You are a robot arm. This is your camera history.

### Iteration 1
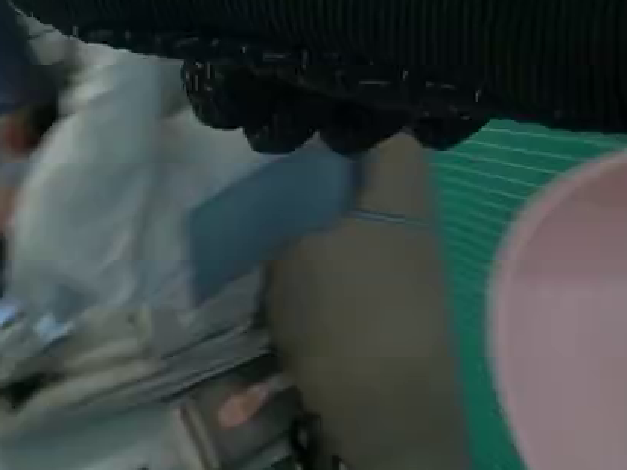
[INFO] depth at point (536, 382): 27.2 cm
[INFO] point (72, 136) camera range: 85.6 cm
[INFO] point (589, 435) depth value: 26.5 cm
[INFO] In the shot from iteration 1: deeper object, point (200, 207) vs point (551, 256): point (200, 207)

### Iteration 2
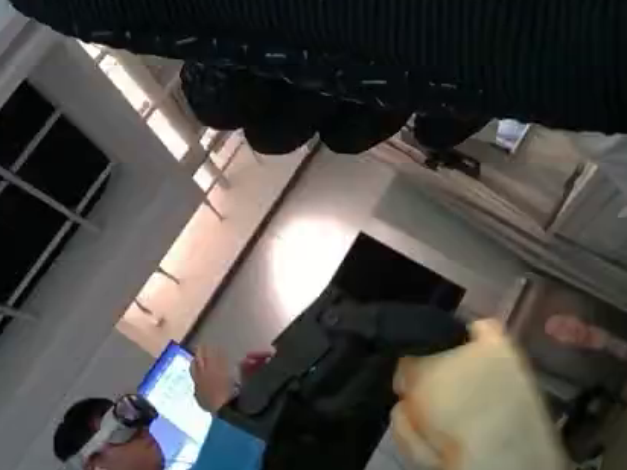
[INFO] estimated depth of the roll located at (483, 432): 17.8 cm
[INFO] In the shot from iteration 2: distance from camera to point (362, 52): 7.0 cm
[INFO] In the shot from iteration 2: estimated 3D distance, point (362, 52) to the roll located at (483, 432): 13.8 cm
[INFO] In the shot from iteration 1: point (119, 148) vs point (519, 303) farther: point (119, 148)
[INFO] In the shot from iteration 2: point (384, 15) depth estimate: 6.8 cm
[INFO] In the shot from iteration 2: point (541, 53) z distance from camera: 6.5 cm
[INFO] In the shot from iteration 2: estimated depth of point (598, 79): 6.3 cm
